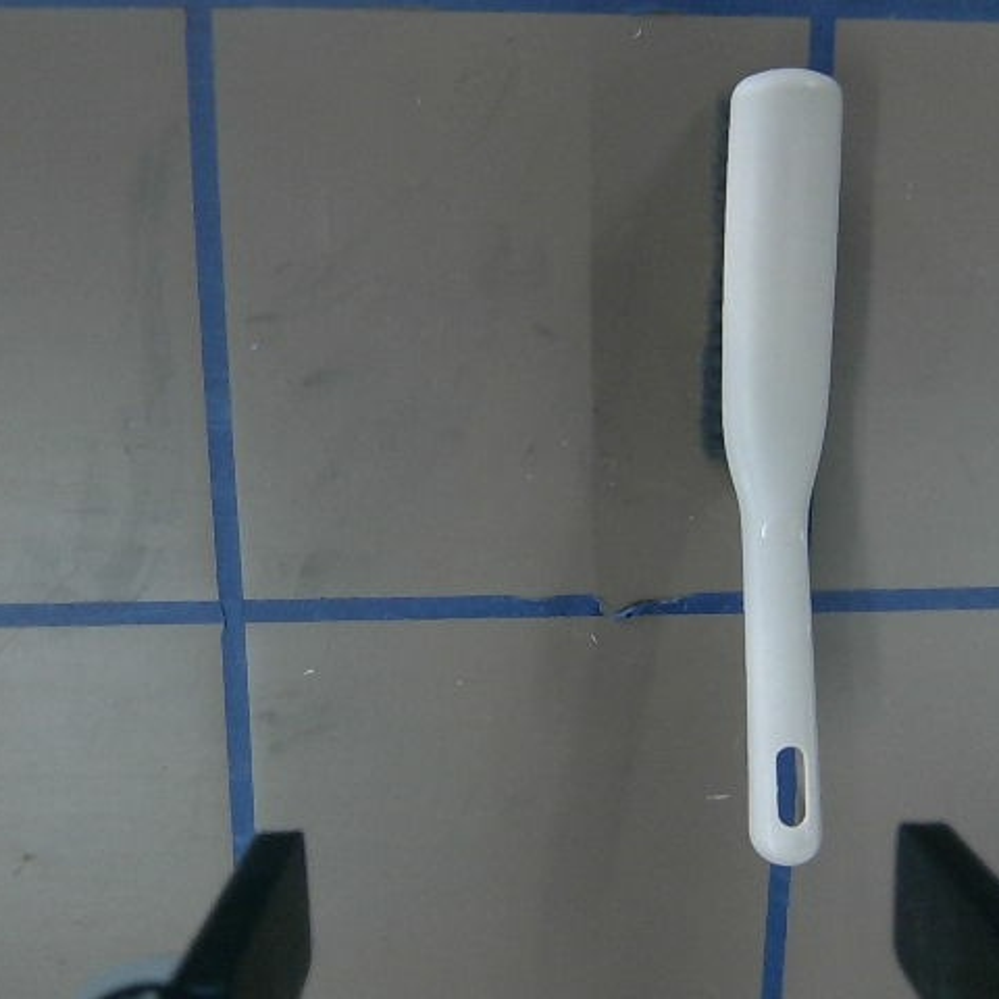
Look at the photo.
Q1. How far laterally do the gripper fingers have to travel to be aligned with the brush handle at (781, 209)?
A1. Right by 7.5 cm.

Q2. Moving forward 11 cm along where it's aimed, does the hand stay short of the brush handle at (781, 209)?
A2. Yes.

